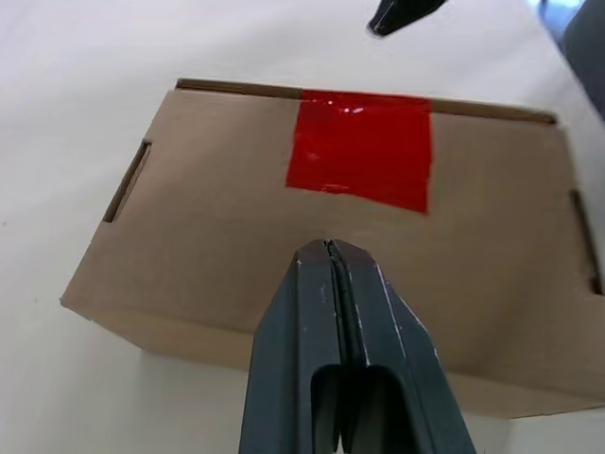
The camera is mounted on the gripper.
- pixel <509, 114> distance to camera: 12 centimeters
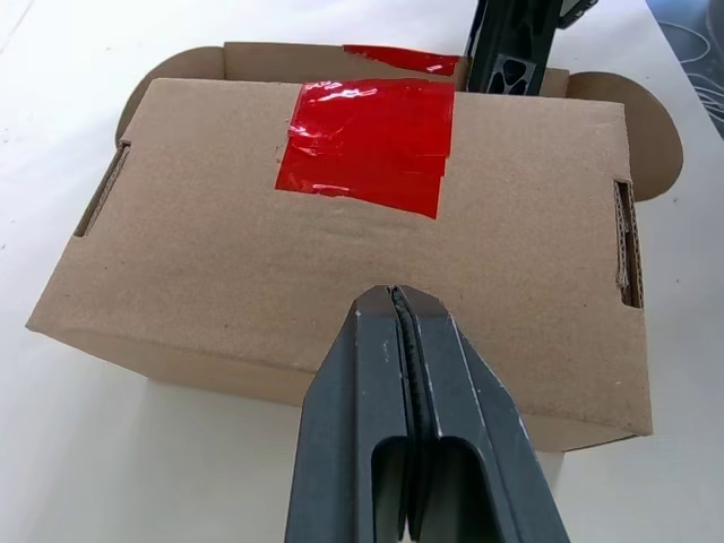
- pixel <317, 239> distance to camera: 11 centimeters
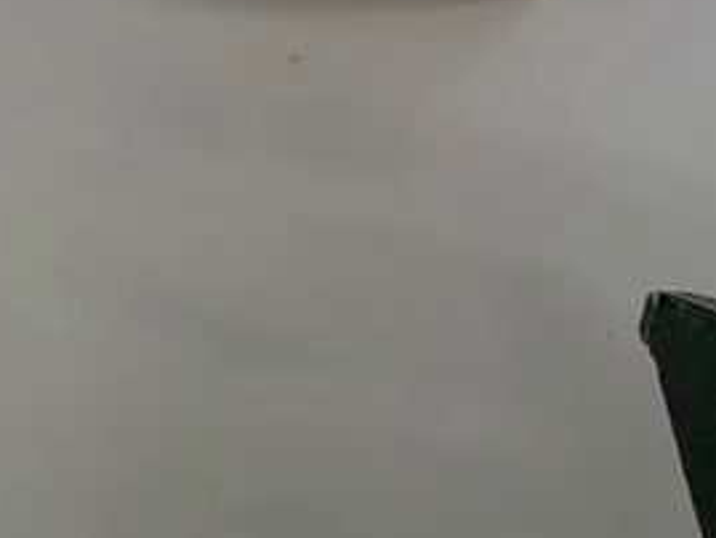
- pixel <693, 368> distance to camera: 10 centimeters
